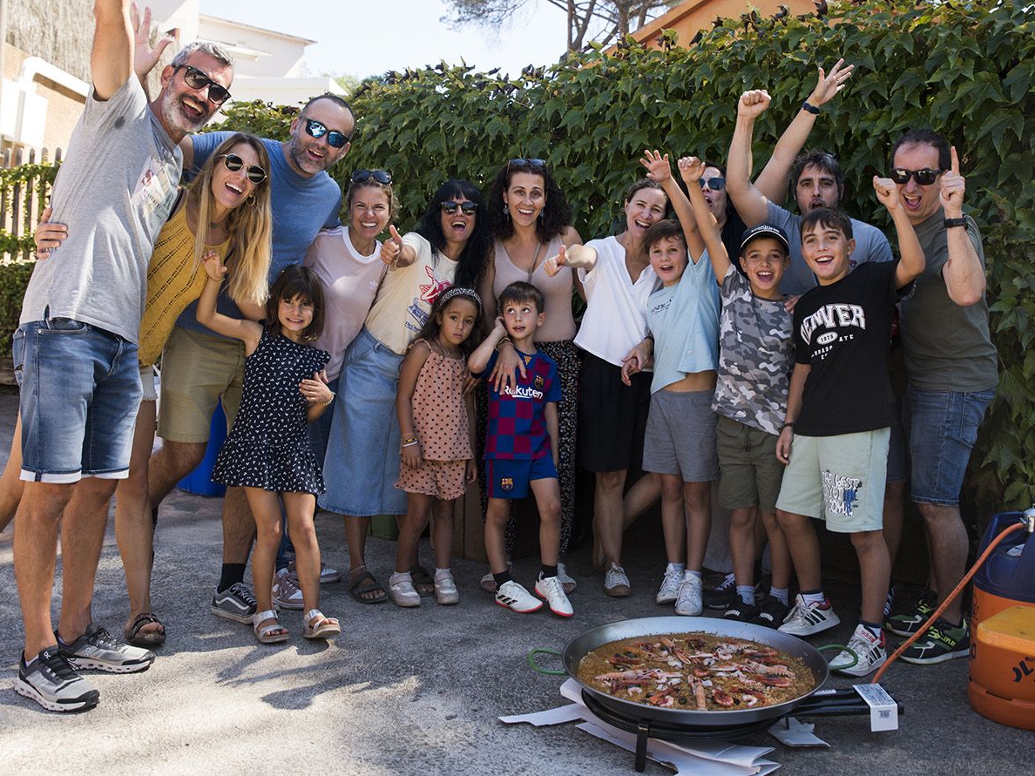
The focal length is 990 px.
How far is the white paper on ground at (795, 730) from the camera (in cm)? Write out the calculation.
Edge pixels: (772, 726), (829, 745)
Actual size ~ 18.1 cm
Size in the image = sqrt((829 - 772)**2 + (745 - 726)**2) = 60 px
Distance = focal length * actual size / size in the image = 990 * 18.1 / 60 = 298.6 cm
